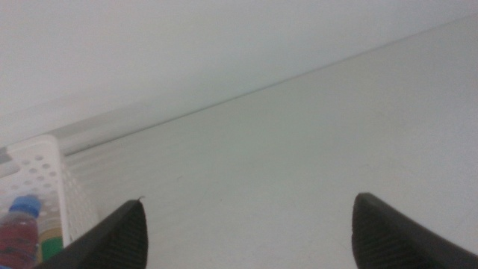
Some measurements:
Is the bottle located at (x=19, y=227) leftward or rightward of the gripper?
left

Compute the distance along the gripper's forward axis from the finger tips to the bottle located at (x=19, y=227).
about 225 mm

